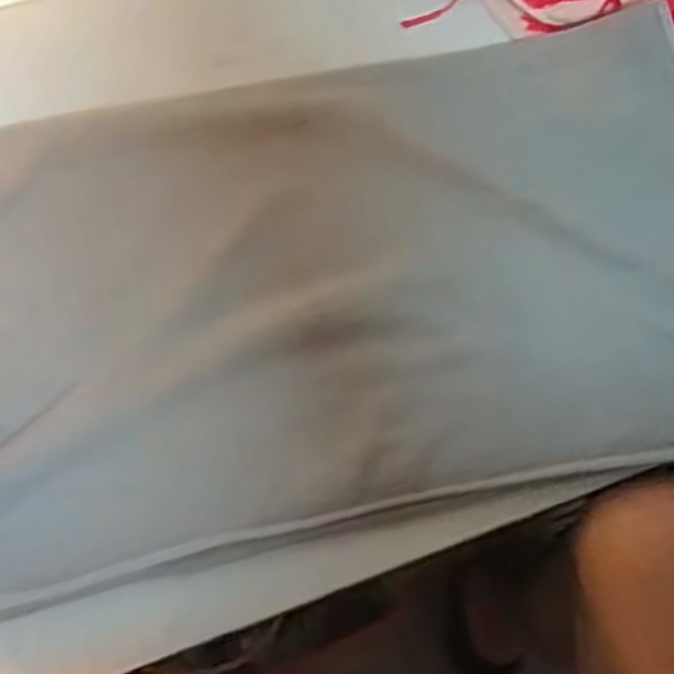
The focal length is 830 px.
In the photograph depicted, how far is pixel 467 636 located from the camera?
889 mm

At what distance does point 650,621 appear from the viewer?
1.578 ft

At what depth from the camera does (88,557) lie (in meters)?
0.495

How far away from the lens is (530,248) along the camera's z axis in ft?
1.771

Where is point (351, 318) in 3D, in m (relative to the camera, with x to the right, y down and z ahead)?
(0.010, -0.014, 0.540)

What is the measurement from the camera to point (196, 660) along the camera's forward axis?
28.35 inches

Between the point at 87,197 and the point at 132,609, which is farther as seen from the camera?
the point at 87,197

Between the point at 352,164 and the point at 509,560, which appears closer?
the point at 352,164

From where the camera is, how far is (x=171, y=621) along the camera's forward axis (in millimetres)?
493

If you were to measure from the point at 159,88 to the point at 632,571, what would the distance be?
1.712 feet

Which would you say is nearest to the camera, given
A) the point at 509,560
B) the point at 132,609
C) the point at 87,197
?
the point at 132,609

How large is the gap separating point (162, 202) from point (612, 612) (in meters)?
0.372

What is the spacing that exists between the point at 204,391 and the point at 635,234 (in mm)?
302

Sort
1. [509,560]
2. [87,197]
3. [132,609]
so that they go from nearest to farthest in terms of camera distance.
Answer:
1. [132,609]
2. [87,197]
3. [509,560]

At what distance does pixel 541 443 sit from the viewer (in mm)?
508

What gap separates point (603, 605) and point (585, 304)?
0.178 m

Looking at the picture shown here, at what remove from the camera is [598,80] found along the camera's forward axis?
1.868 feet

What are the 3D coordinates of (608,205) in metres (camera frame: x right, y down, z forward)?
(0.185, -0.092, 0.560)

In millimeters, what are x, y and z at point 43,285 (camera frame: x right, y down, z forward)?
(-189, -35, 532)

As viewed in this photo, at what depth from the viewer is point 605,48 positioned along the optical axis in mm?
567

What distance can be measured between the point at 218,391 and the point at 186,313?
56 millimetres

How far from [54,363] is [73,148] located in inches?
5.82

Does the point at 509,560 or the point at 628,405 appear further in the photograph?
the point at 509,560
